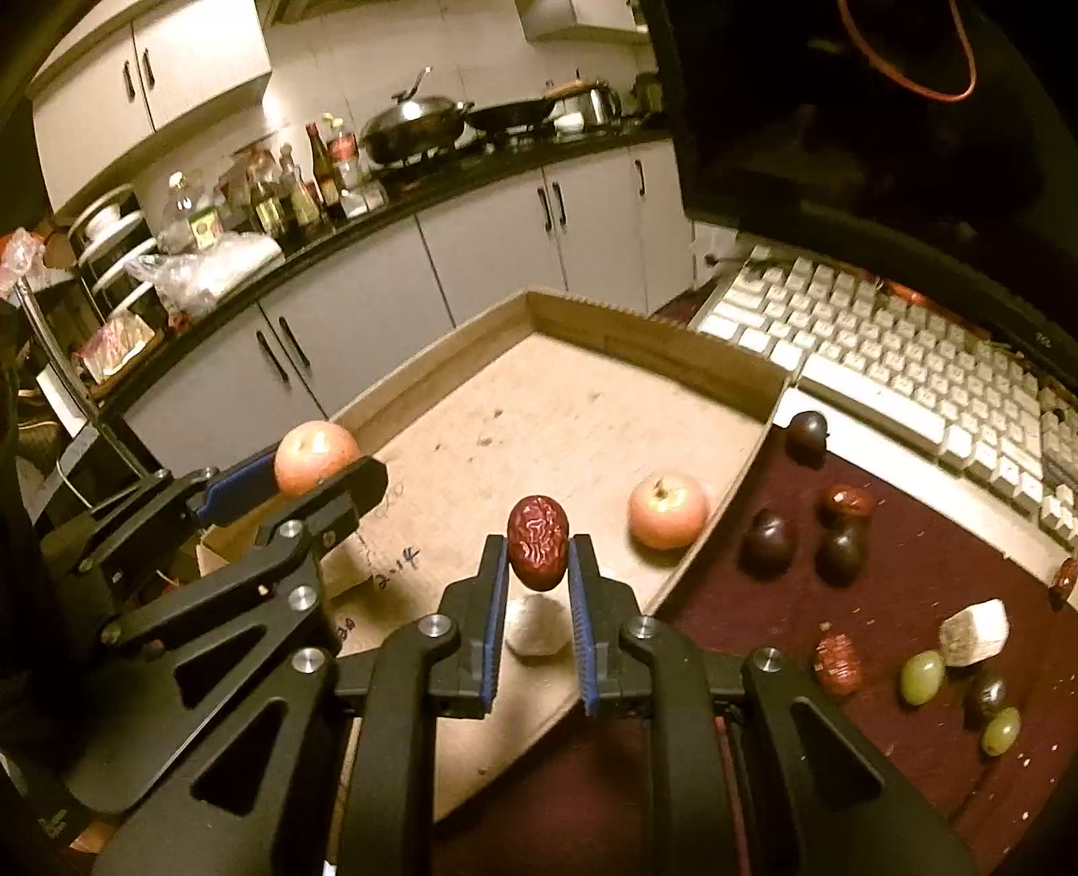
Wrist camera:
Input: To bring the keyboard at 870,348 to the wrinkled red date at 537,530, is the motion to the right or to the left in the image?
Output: Left
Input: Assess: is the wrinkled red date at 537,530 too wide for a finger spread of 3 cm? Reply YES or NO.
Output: NO
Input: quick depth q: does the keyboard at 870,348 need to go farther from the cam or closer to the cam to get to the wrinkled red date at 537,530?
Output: Closer
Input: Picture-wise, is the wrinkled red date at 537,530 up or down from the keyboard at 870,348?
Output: Down
